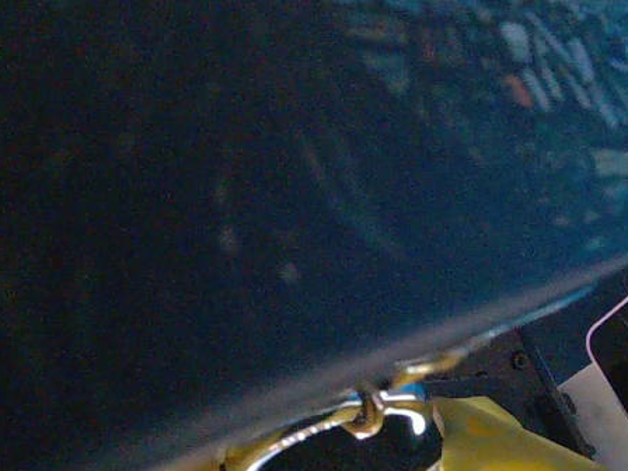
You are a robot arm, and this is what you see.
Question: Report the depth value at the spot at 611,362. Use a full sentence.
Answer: The distance from the camera to the spot at 611,362 is 6.0in.

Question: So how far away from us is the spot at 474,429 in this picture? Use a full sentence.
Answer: The image puts the spot at 474,429 at a depth of 2.9in.

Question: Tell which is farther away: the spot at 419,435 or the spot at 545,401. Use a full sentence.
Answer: Of the spot at 419,435 and the spot at 545,401, the more remote from the camera is the spot at 545,401.

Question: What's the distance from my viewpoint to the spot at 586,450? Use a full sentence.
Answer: The camera sees the spot at 586,450 at a depth of 6.4in.

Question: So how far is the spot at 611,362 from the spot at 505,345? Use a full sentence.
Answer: The 3D distance between the spot at 611,362 and the spot at 505,345 comes to 1.4in.

